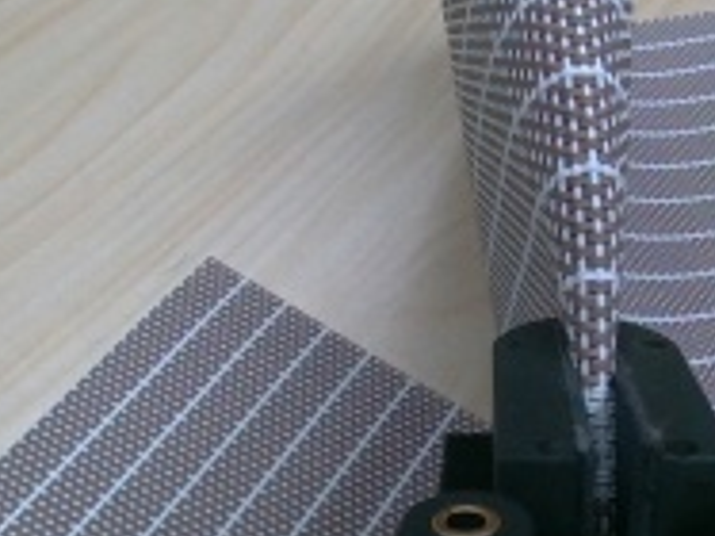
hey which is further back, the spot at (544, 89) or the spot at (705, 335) spot at (705, 335)
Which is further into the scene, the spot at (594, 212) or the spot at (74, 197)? spot at (74, 197)
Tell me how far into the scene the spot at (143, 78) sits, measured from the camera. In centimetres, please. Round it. 27
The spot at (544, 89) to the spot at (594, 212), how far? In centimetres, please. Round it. 2
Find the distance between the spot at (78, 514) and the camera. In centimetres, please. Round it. 19
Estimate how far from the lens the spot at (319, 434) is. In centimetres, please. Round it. 20
